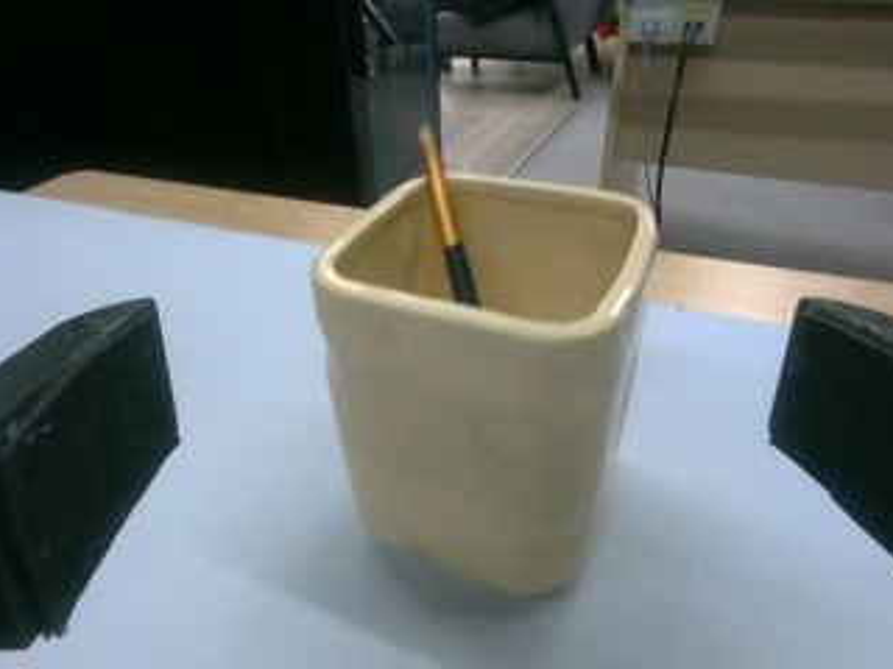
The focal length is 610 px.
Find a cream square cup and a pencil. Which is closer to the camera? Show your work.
Cream square cup: at (481, 391), depth ≈ 14.7 cm
Pencil: at (447, 229), depth ≈ 20.1 cm
Comparison: 14.7 < 20.1
Closer to the camera: cream square cup
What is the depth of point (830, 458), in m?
0.083
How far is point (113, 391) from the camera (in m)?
0.075
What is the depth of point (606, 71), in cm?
345.6
